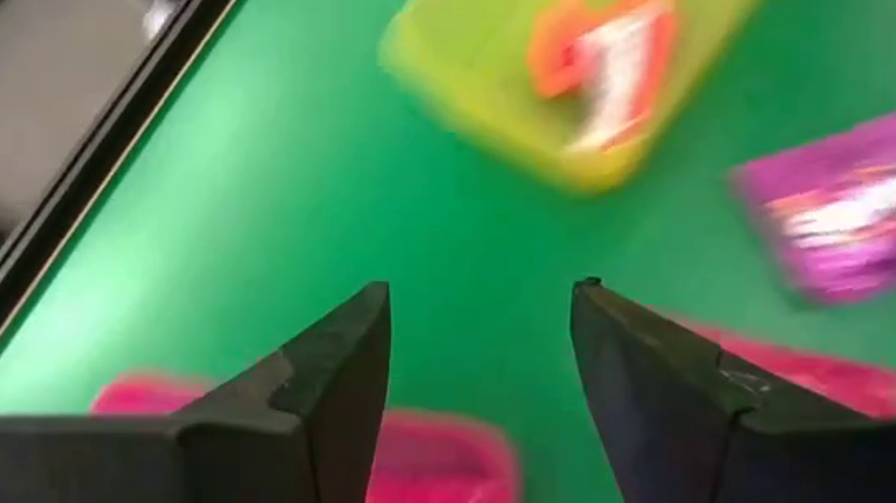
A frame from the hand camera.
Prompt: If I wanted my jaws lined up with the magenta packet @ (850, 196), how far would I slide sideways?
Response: right 16.2 cm

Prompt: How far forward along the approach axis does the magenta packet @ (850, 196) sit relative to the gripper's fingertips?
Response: approx. 11.3 cm

